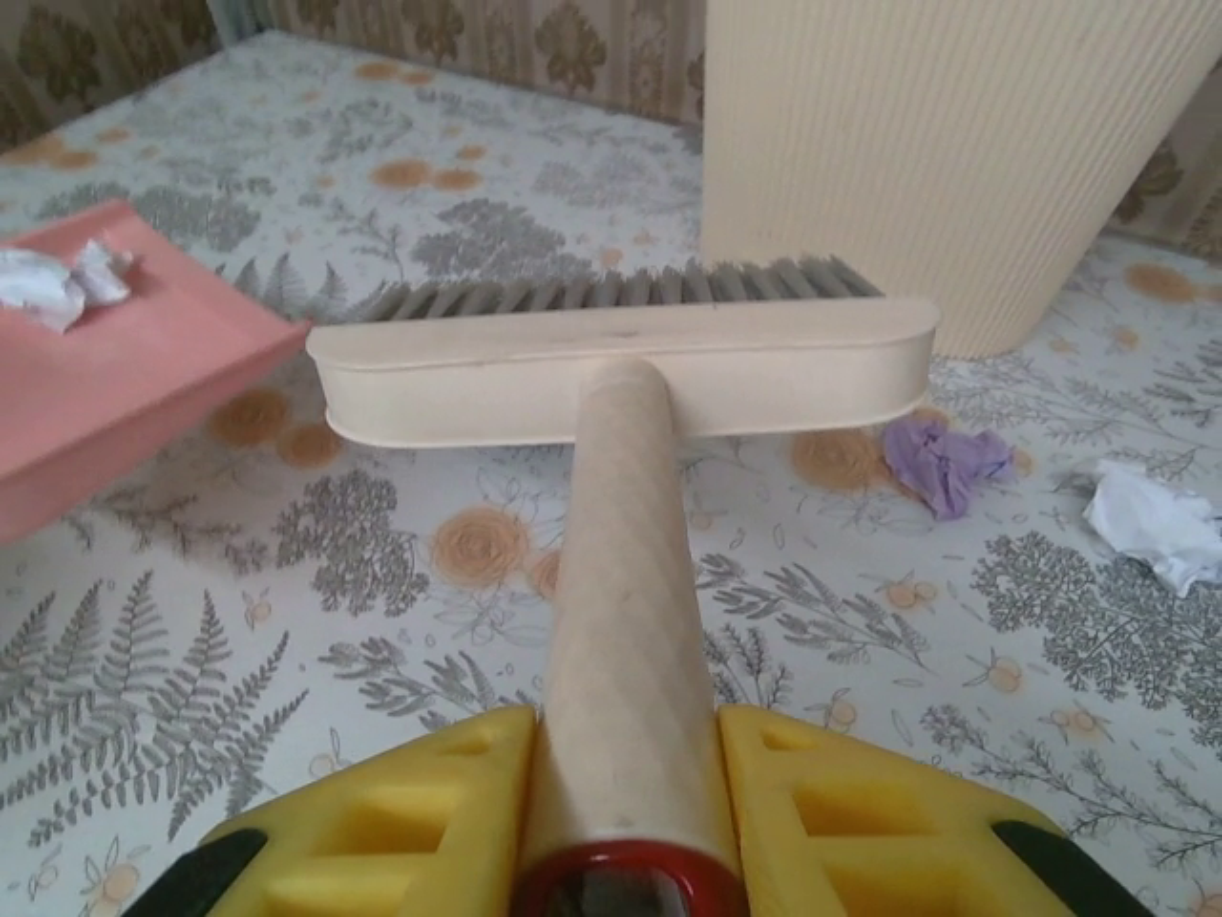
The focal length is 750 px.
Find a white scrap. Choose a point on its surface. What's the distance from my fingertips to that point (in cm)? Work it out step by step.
Where the fingertips would meet: at (626, 742), depth ≈ 9.3 cm
White scrap: at (1156, 526), depth ≈ 29.6 cm
Ahead = object depth − fingertip depth = 29.6 − 9.3 = 20.3 cm
Right of the fingertips ≈ 21.5 cm
Down from the fingertips ≈ -0.8 cm
Distance = √(ahead² + right² + down²) = √(20.3² + 21.5² + (-0.8)²) = 29.6 cm
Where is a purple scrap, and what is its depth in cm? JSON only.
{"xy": [946, 465], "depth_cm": 33.2}
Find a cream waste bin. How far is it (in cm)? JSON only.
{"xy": [936, 153], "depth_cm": 31.7}
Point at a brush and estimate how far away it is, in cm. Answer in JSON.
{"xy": [621, 363], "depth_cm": 16.8}
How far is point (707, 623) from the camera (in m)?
0.301
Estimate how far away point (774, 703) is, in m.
0.280
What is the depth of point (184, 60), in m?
0.709
